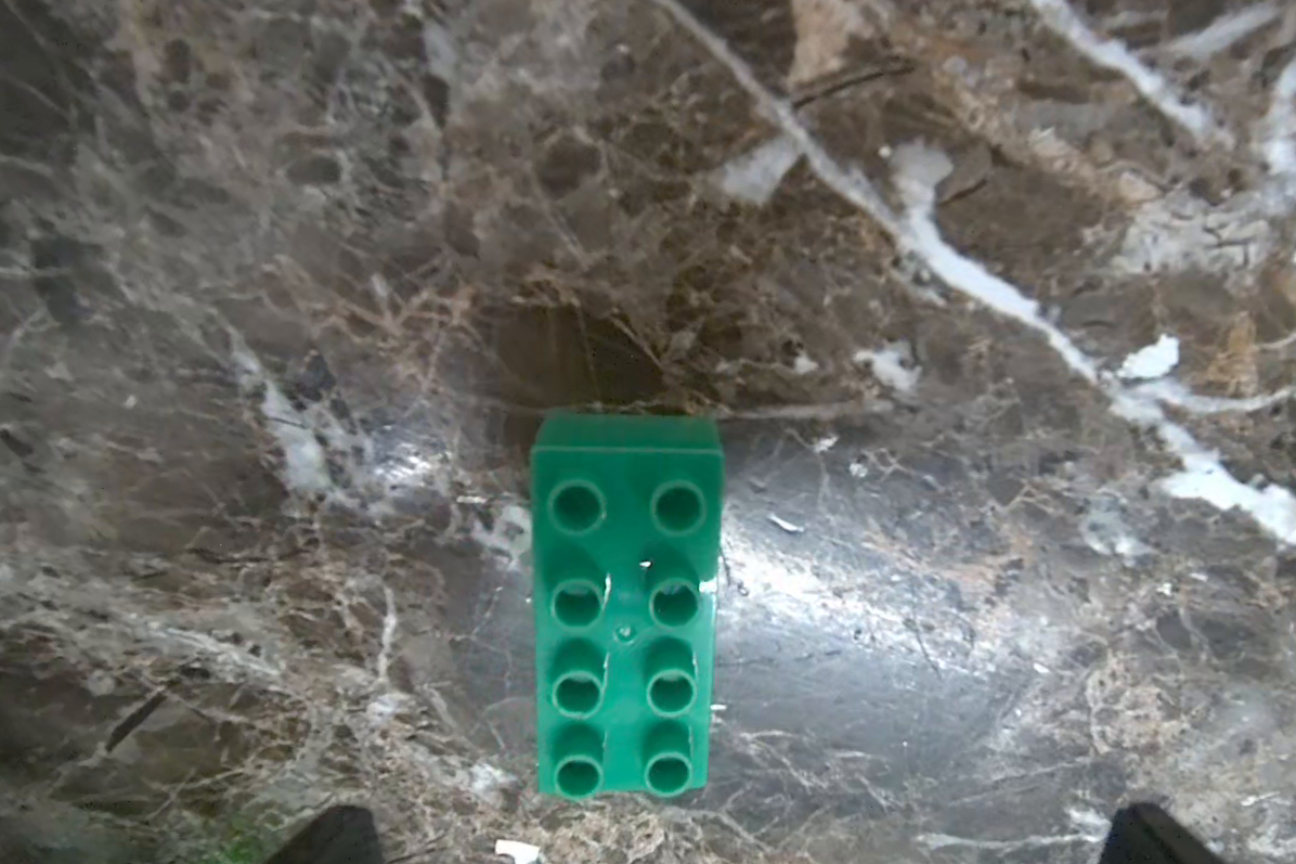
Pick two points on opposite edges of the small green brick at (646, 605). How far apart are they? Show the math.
Physical size ≈ 2.9 cm
Endpoints: (534, 605), (714, 605)
Size in the image = 714 - 534 = 180 px
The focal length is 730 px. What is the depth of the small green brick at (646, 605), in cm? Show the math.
Depth = focal length × physical size / size in the image = 730 × 2.9 / 180 = 11.8 cm
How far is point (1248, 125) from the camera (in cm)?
13.4
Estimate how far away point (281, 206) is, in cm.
11.8
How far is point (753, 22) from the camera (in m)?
0.119
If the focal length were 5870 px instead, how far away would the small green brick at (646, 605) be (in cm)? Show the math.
Depth = focal length × physical size / size in the image = 5870 × 2.9 / 180 = 94.6 cm
